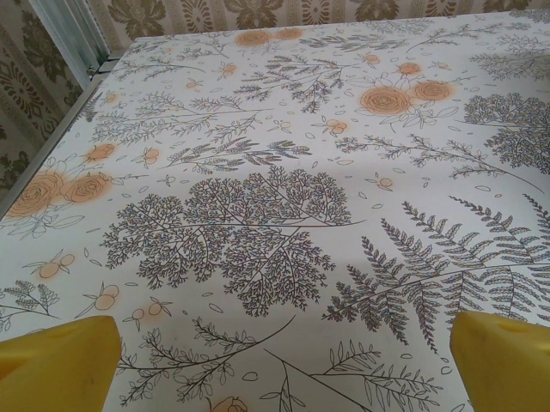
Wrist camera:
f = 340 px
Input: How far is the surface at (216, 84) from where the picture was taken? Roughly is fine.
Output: Close to 32 cm.
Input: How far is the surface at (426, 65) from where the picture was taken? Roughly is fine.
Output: Close to 30 cm.
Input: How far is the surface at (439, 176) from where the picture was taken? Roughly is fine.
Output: Close to 22 cm.
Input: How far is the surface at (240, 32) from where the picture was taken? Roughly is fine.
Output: Close to 39 cm.
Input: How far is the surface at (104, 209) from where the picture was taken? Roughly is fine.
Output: Close to 23 cm.
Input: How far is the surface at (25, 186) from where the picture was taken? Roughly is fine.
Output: Close to 25 cm.
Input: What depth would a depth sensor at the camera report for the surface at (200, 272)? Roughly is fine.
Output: Somewhere near 19 cm.
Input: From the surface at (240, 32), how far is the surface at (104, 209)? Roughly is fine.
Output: It's about 27 cm.
